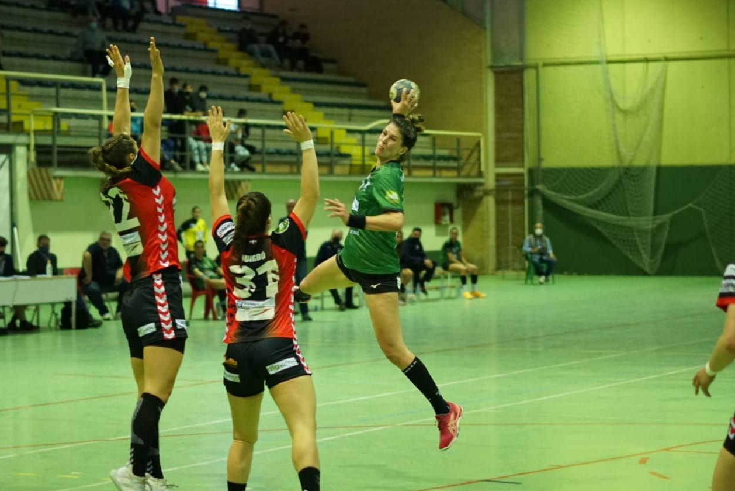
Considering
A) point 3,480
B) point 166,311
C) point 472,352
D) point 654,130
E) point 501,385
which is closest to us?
point 166,311

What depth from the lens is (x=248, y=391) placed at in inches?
248

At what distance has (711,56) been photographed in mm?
32072

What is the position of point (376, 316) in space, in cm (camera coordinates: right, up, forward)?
(6, -50, 870)

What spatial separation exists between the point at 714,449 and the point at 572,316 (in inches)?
468

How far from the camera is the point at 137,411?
264 inches

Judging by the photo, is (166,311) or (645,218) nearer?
(166,311)

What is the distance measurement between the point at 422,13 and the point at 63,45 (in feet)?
35.1

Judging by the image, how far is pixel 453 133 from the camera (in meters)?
32.7

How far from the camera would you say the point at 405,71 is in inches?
1428

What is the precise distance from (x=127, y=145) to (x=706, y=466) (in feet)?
14.3

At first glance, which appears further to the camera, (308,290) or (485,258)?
(485,258)

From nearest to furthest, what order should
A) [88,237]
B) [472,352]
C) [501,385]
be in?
[501,385] → [472,352] → [88,237]

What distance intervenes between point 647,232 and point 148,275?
89.2 feet

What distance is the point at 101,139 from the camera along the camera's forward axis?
79.8 ft

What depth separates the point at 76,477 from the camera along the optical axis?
325 inches

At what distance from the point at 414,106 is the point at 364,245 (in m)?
1.07

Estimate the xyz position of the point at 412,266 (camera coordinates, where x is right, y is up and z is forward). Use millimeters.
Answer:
(912, -418, 24927)

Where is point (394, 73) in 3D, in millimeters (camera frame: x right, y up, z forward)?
(785, 5063, 36488)

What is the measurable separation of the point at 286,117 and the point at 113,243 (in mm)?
19322

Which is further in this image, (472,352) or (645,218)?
(645,218)

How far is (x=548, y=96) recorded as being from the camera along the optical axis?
34.0 metres

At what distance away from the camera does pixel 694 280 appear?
30.7m
